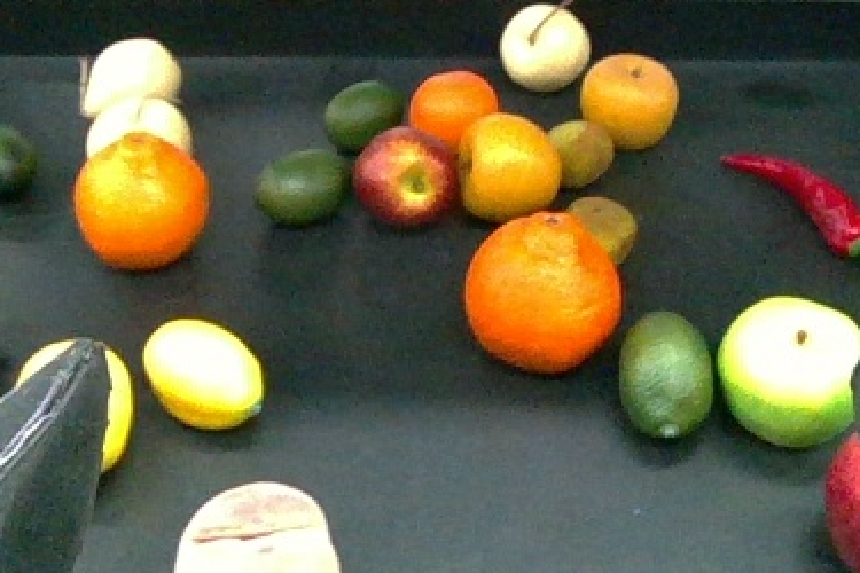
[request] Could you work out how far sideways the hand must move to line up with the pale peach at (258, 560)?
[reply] 7.2 centimetres to the left.
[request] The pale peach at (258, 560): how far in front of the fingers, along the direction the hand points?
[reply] About 19.2 centimetres.
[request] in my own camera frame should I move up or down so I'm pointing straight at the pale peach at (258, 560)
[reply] Down.
